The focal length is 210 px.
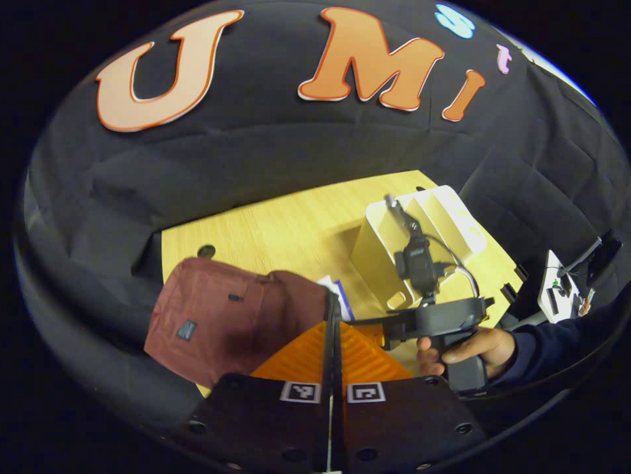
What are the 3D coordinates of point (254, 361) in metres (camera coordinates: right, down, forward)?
(-0.102, 0.226, 0.276)

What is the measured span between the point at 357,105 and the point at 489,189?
2.898ft

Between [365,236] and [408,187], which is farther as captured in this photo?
[408,187]

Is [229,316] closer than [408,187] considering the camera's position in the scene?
Yes

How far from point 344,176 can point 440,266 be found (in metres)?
0.518

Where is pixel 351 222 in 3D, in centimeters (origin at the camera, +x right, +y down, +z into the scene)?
(11.1, -5.2, 63.4)

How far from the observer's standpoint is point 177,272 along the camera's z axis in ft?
1.066

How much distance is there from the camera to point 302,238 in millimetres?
574

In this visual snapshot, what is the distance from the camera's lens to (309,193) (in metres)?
0.685

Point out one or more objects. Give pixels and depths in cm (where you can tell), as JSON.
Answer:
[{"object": "maroon schoolbag", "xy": [216, 316], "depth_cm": 30.9}, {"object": "book", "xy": [340, 293]}, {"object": "cream bookshelf", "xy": [380, 250], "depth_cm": 39.2}, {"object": "light wooden table", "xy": [295, 224], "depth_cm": 60.0}]

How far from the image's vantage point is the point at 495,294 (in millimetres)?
477

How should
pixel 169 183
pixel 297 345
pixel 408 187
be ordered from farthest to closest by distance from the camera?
1. pixel 408 187
2. pixel 169 183
3. pixel 297 345

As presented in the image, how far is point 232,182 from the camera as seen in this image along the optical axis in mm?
495

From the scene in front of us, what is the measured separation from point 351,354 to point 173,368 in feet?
1.052

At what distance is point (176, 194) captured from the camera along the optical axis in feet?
1.410

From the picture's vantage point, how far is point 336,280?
1.665ft

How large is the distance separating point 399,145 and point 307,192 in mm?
369

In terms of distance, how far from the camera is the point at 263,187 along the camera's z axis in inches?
22.46
